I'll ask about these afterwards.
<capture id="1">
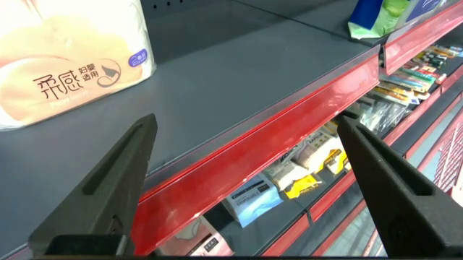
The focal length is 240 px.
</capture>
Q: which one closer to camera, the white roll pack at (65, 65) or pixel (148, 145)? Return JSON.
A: {"answer": "pixel (148, 145)"}
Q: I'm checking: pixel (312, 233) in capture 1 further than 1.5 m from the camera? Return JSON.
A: {"answer": false}
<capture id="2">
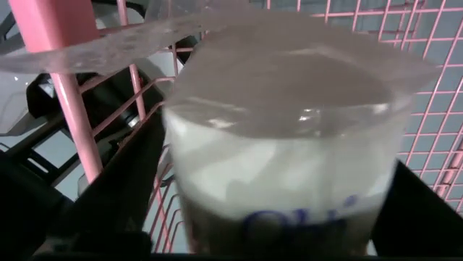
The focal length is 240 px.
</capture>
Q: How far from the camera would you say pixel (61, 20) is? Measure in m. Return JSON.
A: {"answer_m": 0.093}
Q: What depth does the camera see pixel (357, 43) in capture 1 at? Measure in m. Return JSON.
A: {"answer_m": 0.310}
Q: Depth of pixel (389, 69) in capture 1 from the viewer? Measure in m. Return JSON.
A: {"answer_m": 0.313}
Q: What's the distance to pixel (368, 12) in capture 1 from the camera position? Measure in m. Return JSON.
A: {"answer_m": 0.303}
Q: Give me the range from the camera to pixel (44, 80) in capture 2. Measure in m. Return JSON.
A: {"answer_m": 0.598}
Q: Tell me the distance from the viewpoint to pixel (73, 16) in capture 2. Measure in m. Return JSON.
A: {"answer_m": 0.099}
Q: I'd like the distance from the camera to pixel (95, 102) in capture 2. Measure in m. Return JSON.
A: {"answer_m": 0.615}
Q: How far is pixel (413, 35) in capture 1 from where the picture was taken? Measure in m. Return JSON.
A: {"answer_m": 0.332}
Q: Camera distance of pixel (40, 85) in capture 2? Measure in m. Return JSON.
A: {"answer_m": 0.605}
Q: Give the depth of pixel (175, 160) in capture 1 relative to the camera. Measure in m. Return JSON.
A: {"answer_m": 0.173}
